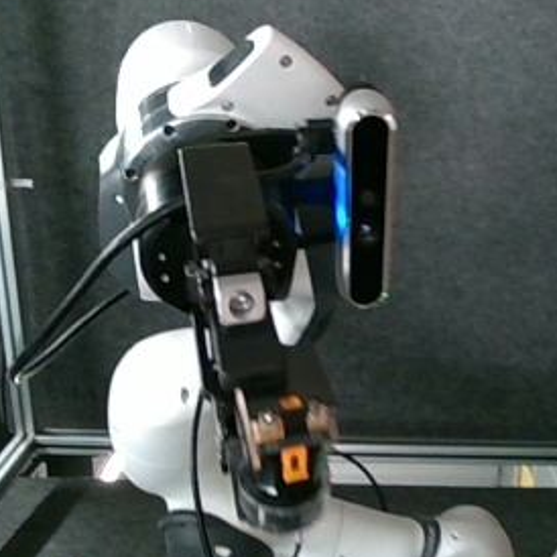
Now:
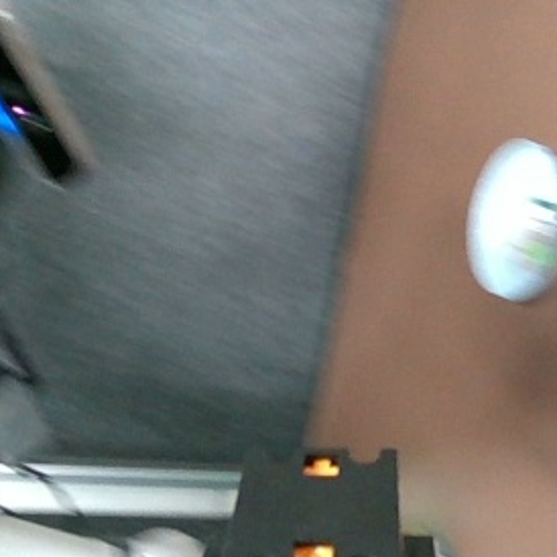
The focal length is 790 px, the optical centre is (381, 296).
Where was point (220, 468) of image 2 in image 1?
[506, 444]
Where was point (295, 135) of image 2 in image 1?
[552, 108]
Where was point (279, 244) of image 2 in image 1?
[545, 220]
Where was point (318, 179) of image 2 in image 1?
out of view
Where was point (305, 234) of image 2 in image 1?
out of view
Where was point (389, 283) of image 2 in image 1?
out of view
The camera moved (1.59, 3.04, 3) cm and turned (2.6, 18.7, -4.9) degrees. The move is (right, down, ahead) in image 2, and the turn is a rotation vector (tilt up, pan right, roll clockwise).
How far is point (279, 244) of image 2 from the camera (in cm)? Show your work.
Same point in image 1: (545, 220)
Lens distortion: small
Without the rotation = (545, 220) rotated by (-2.6, -18.7, 4.9) degrees = (289, 260)
Disparity in y = 260 - 244 = 16 px
Pixels from centre = 260 - 296 = -36 px
Depth = (focal length * move down - pixels from centre * move ahead) / disparity = (790 * 3.04 - (-36) * 3) / 16 = (2401.6 - (-108)) / 16 = 2509.6 / 16 = 156.8 cm
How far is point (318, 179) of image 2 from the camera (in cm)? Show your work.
Same point in image 1: out of view, so can't triangulate
Depth: about 155.4 cm
